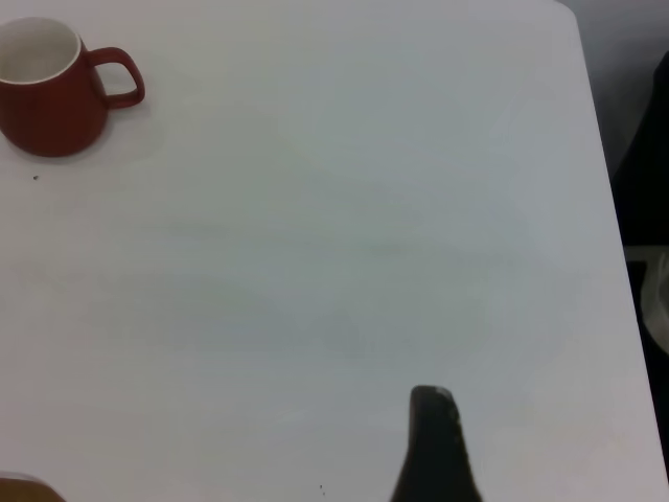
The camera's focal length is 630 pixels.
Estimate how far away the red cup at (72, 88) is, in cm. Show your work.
Actual span ~ 10.0 cm
Opposite edges: (72, 30), (72, 153)
Span in pixels = 153 - 30 = 123 px
Depth = focal length * actual span / span in pixels = 630 * 10.0 / 123 = 51.2 cm
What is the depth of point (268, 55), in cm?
64.0
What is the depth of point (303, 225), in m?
0.542
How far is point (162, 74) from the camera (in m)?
0.619
